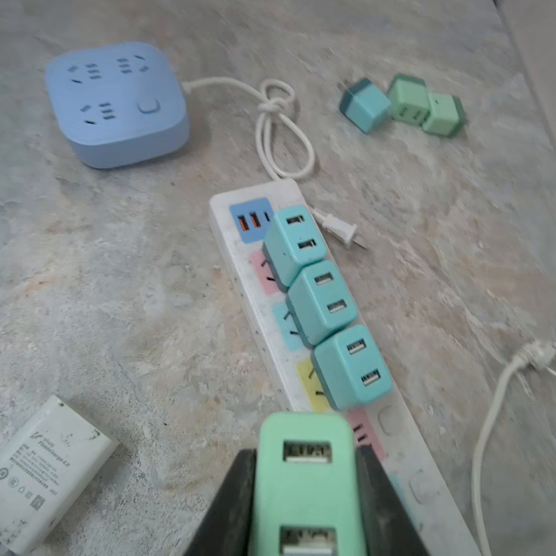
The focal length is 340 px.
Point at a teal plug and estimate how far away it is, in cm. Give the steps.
Position in the image: (322, 307)
Endpoints: (292, 315), (348, 288)
Apparent size = √((348 − 292)² + (315 − 288)²) = 62 px
Real size ≈ 4.2 cm
Distance from the camera = focal length × real size / apparent size = 340 × 4.2 / 62 = 23.0 cm
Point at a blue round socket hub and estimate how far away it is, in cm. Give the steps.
Position in the image: (114, 88)
Endpoints: (57, 119), (181, 86)
Apparent size = √((181 − 57)² + (119 − 86)²) = 128 px
Real size ≈ 10.1 cm
Distance from the camera = focal length × real size / apparent size = 340 × 10.1 / 128 = 26.8 cm
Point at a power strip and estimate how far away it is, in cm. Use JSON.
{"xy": [241, 210], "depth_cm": 28.0}
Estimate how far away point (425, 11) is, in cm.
59.2
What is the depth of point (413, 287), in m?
0.341
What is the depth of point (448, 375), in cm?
31.2
